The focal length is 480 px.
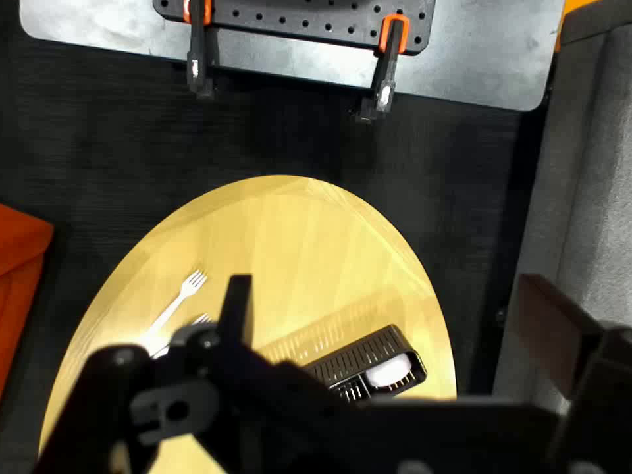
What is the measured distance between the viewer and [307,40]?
561 millimetres

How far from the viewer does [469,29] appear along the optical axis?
0.600m

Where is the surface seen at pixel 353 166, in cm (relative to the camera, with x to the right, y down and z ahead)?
(10.6, -19.9, 138.0)

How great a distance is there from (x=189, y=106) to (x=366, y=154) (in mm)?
502

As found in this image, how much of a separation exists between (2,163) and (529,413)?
1429mm

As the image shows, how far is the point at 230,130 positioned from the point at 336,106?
0.298 metres

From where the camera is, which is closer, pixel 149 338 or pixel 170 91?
pixel 149 338

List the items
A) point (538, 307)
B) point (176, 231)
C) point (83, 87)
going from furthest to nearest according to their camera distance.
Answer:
point (83, 87), point (176, 231), point (538, 307)

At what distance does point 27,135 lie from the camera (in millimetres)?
1210

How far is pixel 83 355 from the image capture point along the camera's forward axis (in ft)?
2.585

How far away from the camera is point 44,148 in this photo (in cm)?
122.3

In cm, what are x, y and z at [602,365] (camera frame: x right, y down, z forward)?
(5.8, 2.6, 10.1)

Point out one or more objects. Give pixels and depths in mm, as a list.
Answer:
- bench (478,73): 614 mm

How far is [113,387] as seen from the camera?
0.095 meters

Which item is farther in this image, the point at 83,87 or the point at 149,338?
the point at 83,87

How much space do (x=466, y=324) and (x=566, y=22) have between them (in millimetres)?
864

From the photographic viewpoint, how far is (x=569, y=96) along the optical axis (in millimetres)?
1166

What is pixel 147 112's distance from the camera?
124.6 cm
